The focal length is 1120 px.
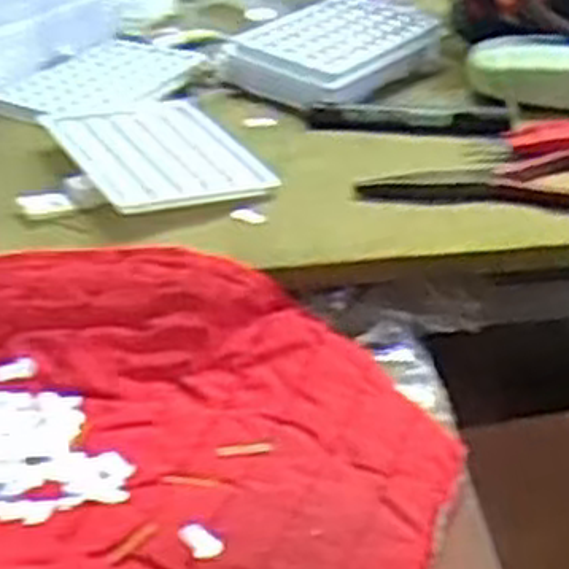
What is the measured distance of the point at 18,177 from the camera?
652 mm

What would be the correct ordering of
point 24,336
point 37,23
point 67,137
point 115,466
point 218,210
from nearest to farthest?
point 115,466 < point 24,336 < point 218,210 < point 67,137 < point 37,23

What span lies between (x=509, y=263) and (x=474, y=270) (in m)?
0.019

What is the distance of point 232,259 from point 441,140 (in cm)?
18.4

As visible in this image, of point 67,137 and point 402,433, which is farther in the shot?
point 67,137

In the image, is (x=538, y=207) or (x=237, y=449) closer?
(x=237, y=449)

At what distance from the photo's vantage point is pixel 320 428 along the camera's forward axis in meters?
0.513

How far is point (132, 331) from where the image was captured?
0.548 m

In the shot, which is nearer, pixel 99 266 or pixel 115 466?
pixel 115 466

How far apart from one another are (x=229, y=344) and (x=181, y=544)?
12.1 centimetres

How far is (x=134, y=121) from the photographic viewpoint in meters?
0.701

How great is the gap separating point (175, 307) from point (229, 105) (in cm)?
22.3

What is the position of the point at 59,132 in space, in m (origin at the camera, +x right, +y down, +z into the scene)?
(-0.135, -0.092, 0.679)

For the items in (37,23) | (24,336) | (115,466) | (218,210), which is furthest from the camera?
(37,23)

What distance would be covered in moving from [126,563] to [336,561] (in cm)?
8.1

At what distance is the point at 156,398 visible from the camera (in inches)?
20.94

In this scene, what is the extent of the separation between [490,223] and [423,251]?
4.5cm

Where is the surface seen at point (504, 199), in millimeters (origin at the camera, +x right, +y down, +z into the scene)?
(122, -47, 618)

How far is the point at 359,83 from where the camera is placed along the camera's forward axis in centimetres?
74.4

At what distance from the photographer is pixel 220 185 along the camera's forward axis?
2.025ft

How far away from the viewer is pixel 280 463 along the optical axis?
1.624ft

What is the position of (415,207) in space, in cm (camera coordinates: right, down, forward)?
(7.2, -4.2, 61.0)

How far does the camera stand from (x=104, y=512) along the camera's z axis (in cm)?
46.9
